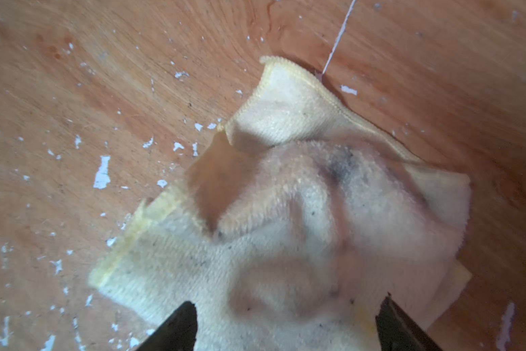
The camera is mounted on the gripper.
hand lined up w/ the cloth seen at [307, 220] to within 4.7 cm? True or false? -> true
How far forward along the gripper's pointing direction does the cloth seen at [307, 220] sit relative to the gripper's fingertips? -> Depth-wise, along the approach, the cloth seen at [307, 220] lies in front of the fingers by 3 cm.
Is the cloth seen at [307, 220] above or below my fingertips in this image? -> The cloth seen at [307, 220] appears above the fingertips in the image.
